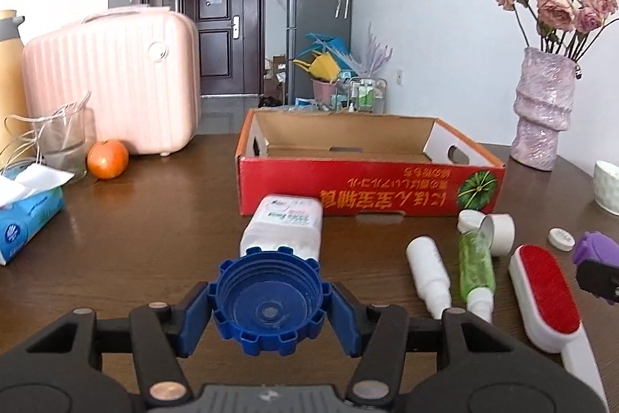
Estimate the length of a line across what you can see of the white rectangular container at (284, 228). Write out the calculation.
True size ≈ 6.3 cm
Opposite edges: (248, 224), (322, 230)
Size in the image = sqrt((322 - 248)^2 + (230 - 224)^2) = 74 px
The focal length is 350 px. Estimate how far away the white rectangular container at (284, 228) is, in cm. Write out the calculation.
Distance = focal length * true size / size in the image = 350 * 6.3 / 74 = 29.8 cm
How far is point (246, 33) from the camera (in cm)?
423.1
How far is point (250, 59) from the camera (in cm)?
440.2
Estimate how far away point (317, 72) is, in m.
2.556
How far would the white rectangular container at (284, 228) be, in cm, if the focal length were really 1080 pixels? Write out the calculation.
Distance = focal length * true size / size in the image = 1080 * 6.3 / 74 = 91.9 cm
